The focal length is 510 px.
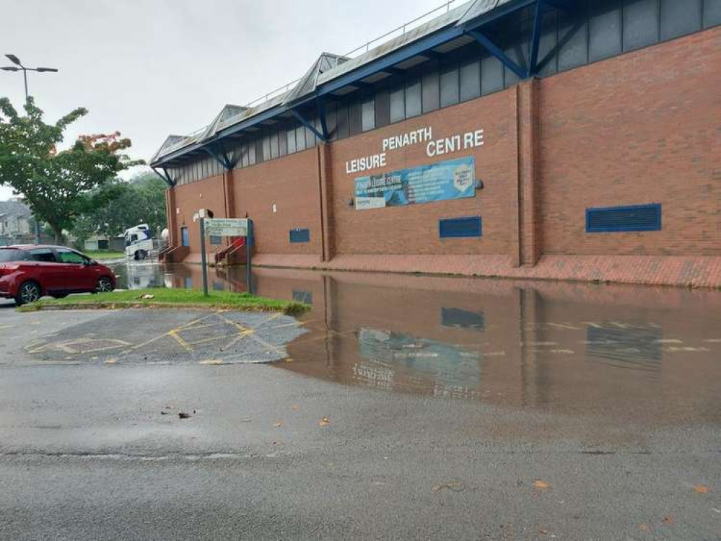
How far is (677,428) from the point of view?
4293 millimetres

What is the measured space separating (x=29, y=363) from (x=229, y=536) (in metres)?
6.09

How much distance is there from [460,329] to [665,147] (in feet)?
32.8

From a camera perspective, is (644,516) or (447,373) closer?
(644,516)

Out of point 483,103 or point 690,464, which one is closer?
point 690,464

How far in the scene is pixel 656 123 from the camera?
48.9 ft

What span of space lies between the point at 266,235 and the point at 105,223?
52.1m

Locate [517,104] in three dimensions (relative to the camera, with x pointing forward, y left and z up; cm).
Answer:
(1805, -556, 588)

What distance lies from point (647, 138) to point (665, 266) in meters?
3.84

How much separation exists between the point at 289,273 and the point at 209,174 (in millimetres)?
18707

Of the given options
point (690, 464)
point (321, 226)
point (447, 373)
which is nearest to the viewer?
point (690, 464)

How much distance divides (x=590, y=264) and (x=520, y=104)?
6161 mm

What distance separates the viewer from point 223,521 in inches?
120

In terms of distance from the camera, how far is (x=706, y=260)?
1366 centimetres

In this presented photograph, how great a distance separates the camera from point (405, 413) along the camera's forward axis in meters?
4.85

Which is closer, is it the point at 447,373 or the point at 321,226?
the point at 447,373

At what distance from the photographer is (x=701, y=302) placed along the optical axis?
11000 mm

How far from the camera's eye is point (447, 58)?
828 inches

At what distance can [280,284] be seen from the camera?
19766mm

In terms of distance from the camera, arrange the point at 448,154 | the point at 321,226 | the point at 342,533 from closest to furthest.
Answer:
the point at 342,533 → the point at 448,154 → the point at 321,226

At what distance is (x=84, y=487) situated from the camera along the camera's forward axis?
3535 mm

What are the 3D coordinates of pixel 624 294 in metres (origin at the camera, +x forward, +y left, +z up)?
(12.67, -6.55, -0.60)

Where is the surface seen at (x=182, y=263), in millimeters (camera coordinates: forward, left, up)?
(42812, 14942, 575)
